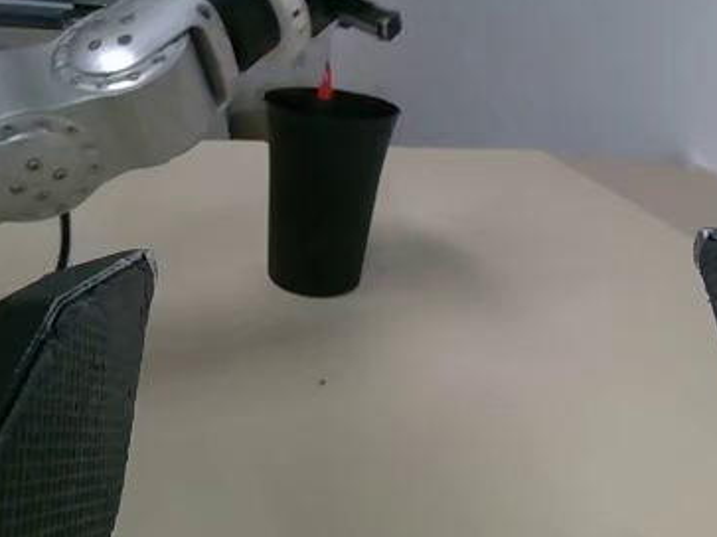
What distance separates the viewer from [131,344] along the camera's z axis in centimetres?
9.1

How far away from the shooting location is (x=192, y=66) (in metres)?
0.302

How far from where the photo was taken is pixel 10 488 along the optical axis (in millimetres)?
62

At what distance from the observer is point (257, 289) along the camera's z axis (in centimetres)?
47.2

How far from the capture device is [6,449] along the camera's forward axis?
6.2 centimetres

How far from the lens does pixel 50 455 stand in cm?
6.9

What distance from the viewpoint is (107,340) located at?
0.274ft

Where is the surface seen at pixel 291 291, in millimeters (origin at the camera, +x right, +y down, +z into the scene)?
(-41, 13, 473)

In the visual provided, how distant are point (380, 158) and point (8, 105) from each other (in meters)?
0.226

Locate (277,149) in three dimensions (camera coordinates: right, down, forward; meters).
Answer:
(-0.046, -0.068, 0.434)

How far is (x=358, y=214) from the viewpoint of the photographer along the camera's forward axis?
0.460 metres

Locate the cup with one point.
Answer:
[324,194]

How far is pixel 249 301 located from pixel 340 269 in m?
0.057

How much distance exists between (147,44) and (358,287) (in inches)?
9.37

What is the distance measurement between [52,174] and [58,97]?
0.031 meters
